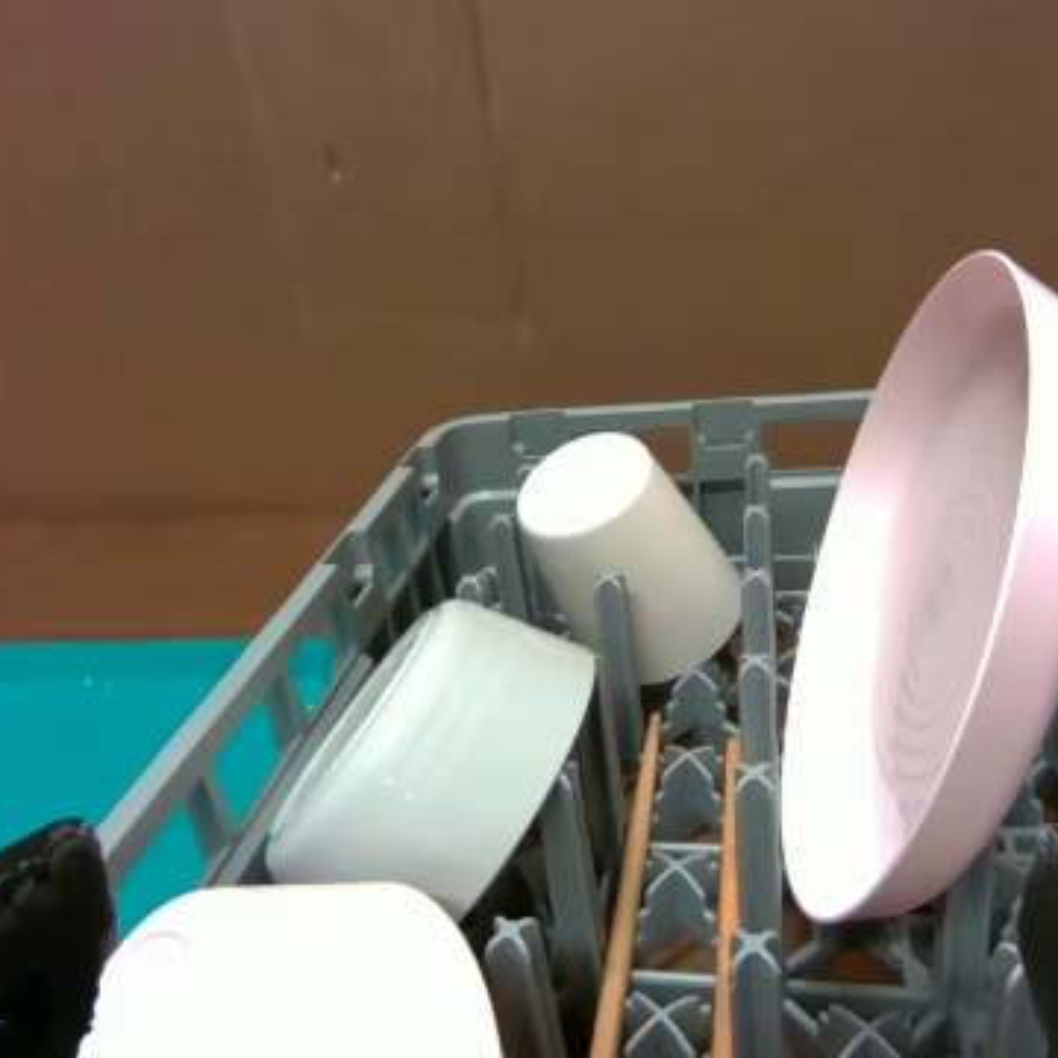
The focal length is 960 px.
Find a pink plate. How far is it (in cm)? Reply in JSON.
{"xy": [953, 583], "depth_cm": 27.6}
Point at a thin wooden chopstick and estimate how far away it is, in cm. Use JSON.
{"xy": [612, 959], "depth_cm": 27.5}
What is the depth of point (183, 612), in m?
0.572
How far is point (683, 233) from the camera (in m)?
0.566
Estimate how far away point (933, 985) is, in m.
0.261
